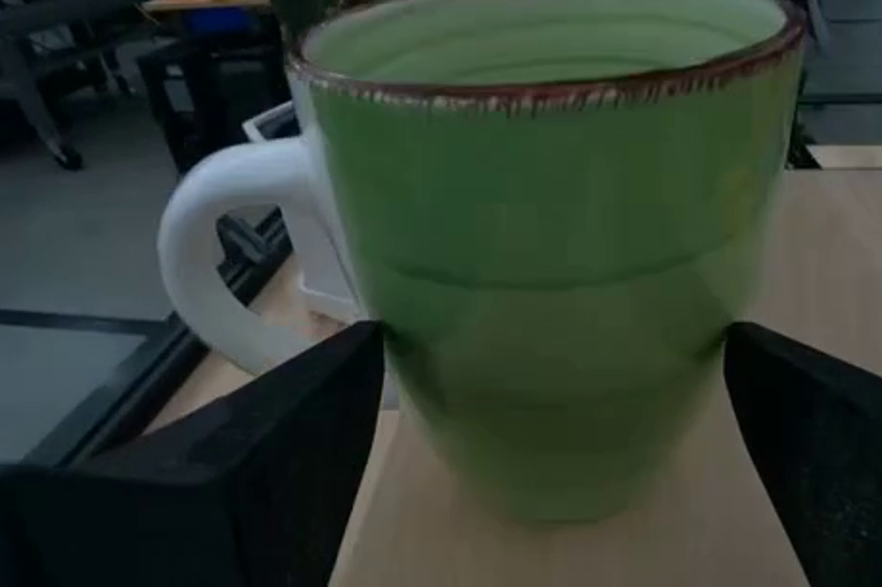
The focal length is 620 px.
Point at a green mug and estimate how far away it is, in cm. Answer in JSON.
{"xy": [547, 148], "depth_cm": 7.9}
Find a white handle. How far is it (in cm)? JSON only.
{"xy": [252, 175], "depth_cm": 11.0}
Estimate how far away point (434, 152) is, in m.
0.08
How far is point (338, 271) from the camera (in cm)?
41.7
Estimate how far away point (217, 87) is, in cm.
260.1
